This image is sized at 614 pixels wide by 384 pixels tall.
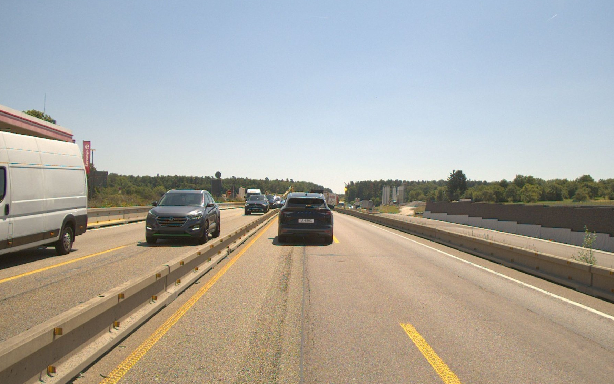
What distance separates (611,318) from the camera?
7.56m

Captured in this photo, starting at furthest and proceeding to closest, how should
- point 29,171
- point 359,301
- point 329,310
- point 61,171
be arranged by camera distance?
1. point 61,171
2. point 29,171
3. point 359,301
4. point 329,310

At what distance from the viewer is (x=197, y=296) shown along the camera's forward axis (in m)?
8.43

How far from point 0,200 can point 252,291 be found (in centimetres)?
561

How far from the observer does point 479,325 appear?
22.1 ft

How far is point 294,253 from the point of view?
14809 millimetres

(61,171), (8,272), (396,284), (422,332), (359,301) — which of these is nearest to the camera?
(422,332)

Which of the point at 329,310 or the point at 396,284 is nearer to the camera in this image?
the point at 329,310

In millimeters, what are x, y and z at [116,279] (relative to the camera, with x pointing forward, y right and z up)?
(9930, -3386, -1478)

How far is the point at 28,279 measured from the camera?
10.1 metres

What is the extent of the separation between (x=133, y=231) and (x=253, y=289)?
1526cm

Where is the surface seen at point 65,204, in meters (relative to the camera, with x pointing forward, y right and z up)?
(13.77, -5.94, -0.28)

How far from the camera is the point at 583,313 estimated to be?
7.99 metres

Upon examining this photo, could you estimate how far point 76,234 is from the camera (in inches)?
572

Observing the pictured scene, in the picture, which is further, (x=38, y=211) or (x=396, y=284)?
(x=38, y=211)

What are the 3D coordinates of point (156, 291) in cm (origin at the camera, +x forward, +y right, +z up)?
(726, -196, -123)

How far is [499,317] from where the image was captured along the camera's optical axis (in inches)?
282

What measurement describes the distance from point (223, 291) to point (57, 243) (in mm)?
7284

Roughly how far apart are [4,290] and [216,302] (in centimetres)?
349

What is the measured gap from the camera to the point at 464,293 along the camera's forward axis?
918 centimetres

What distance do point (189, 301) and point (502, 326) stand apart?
14.0 ft

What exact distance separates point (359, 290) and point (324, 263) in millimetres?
3657

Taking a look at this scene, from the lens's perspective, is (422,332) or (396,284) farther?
(396,284)
